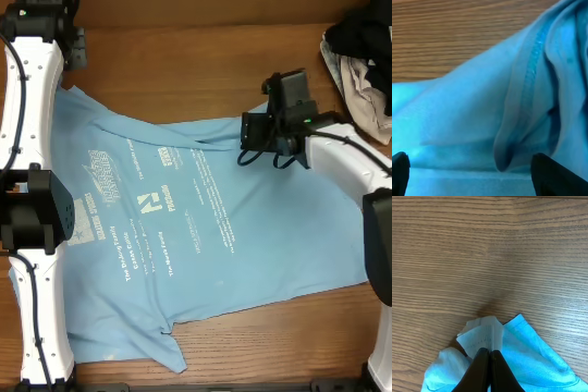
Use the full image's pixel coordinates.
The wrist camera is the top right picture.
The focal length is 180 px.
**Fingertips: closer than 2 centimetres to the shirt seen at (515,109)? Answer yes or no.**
no

